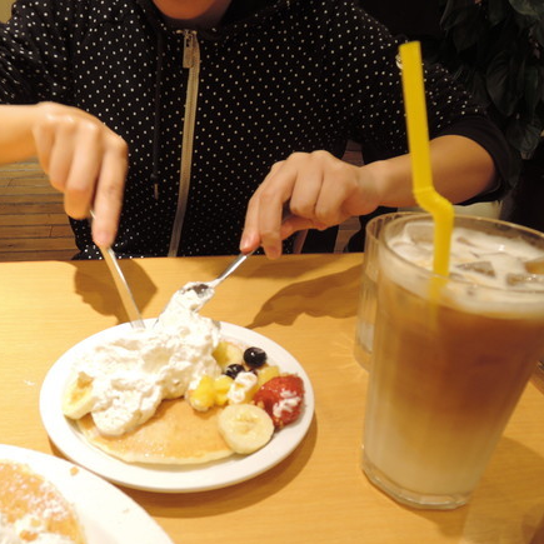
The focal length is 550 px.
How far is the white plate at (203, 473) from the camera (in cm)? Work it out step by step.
Edges: (38, 411), (314, 406)
Actual size ~ 17.1 cm
Size in the image = sqrt((314 - 38)**2 + (411 - 406)**2) = 276 px
Depth = focal length * actual size / size in the image = 550 * 17.1 / 276 = 34.1 cm
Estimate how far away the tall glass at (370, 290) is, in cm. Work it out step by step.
Edges: (394, 212), (359, 363)
Actual size ~ 11.3 cm
Size in the image = sqrt((394 - 359)**2 + (363 - 212)**2) = 155 px
Depth = focal length * actual size / size in the image = 550 * 11.3 / 155 = 40.1 cm
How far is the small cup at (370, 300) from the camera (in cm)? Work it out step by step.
Edges: (389, 212), (356, 360)
Actual size ~ 11.0 cm
Size in the image = sqrt((389 - 356)**2 + (360 - 212)**2) = 152 px
Depth = focal length * actual size / size in the image = 550 * 11.0 / 152 = 39.8 cm
